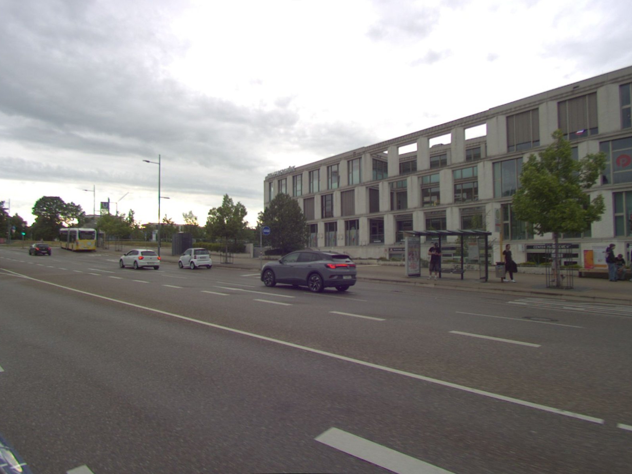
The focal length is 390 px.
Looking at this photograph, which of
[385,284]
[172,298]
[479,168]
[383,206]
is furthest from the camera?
[383,206]

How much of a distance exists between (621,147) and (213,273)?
31.5m

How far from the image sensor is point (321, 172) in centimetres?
5751

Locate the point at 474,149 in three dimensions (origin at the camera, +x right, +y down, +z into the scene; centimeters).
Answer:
(1920, -1033, 4874)

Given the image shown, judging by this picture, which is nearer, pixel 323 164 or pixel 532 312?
pixel 532 312

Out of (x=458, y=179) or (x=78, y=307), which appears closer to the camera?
(x=78, y=307)

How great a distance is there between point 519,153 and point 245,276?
27.3m

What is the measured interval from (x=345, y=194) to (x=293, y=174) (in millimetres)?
12203

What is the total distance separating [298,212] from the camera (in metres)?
41.5

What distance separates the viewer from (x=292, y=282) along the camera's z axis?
16148 mm

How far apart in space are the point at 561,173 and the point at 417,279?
7.76m

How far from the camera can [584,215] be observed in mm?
15586

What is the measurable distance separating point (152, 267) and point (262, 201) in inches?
1686

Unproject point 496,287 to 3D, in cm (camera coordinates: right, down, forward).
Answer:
(754, 204, 1682)

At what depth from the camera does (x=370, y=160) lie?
5042 cm

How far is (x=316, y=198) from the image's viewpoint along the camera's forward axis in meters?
58.0

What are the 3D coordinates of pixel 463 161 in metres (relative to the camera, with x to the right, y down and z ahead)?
(14.76, -7.34, 40.30)

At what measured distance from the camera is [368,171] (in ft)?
165

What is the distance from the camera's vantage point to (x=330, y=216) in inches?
2207

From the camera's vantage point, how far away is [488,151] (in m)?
38.4

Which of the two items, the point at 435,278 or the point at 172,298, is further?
the point at 435,278

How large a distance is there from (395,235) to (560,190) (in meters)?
30.9

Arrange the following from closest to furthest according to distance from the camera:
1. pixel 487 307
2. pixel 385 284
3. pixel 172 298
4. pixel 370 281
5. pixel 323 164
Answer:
pixel 172 298 < pixel 487 307 < pixel 370 281 < pixel 385 284 < pixel 323 164
